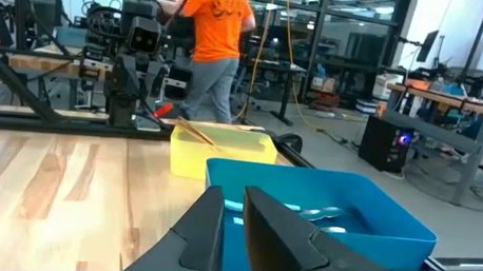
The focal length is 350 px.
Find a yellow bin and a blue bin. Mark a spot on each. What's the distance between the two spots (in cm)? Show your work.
Yellow bin: pixel (187, 161), depth ≈ 58.9 cm
Blue bin: pixel (398, 244), depth ≈ 36.3 cm
Gap in the image plane ≈ 25.0 cm
Depth gap = 58.9 - 36.3 = 22.6 cm
Distance = √(gap in the image plane² + depth gap²) = √(25.0² + 22.6²) = 33.7 cm
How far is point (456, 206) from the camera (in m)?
2.799
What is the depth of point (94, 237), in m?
0.400
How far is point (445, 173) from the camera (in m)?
3.346
